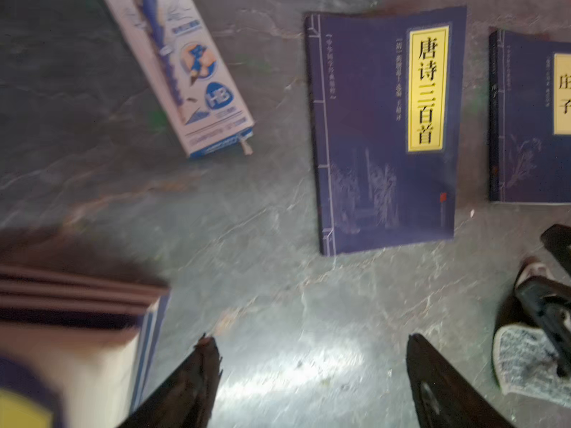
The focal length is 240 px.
1. To center the dark blue book at (x=384, y=65) on the gripper's axis, what sideways and vertical motion is required (millimetres)?
62 mm to the right; 98 mm up
2. Determine the axial distance between the fingertips and the dark blue book at (x=384, y=65). (Unit: millimetres)
177 mm
